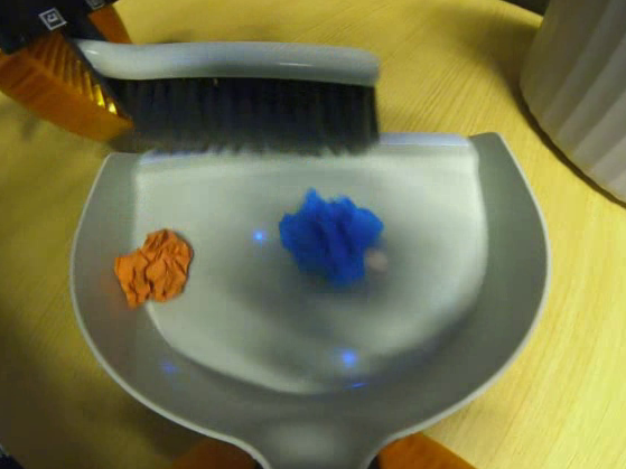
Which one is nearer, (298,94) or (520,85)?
(298,94)

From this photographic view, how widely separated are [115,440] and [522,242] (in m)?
0.209

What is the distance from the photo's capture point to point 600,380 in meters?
0.121

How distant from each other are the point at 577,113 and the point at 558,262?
3.82 inches

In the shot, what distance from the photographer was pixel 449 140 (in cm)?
16.9

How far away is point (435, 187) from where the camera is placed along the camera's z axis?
0.167m

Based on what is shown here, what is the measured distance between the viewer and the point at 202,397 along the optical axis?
12.0 cm

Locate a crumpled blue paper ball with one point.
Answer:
(330, 233)

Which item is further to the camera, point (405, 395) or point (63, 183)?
point (63, 183)

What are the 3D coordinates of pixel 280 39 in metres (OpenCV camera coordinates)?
(-0.026, -0.177, 0.246)

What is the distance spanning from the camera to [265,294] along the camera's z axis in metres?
0.154

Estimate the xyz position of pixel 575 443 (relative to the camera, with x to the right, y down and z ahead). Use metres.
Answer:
(0.126, 0.111, 0.107)

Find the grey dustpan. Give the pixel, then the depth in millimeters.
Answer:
[316, 349], 141 millimeters

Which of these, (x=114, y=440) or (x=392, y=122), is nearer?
(x=114, y=440)

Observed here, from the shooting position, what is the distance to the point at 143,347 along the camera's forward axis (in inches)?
5.24

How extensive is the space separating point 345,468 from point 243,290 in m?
0.095

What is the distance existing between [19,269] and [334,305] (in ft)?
0.626

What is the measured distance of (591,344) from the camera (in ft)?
0.427

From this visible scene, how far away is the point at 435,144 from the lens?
16.8cm
